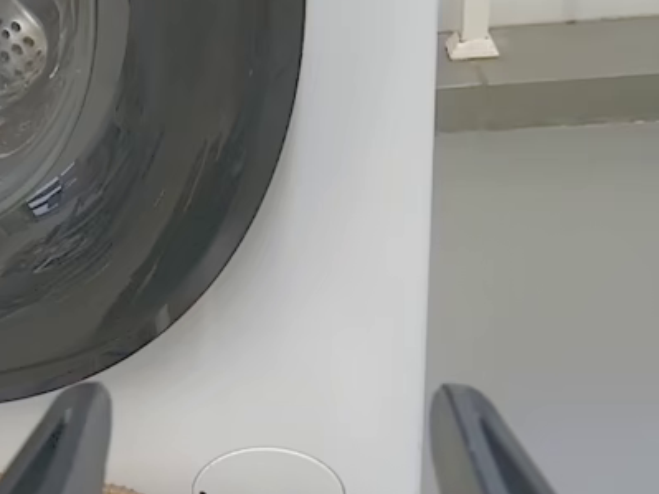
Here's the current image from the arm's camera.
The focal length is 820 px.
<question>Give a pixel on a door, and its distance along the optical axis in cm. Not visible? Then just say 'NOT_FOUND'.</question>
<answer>(212, 15), 32 cm</answer>
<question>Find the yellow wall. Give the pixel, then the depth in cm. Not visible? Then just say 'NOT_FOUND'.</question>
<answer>NOT_FOUND</answer>
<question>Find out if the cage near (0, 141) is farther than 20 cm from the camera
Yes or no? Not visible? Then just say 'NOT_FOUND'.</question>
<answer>NOT_FOUND</answer>
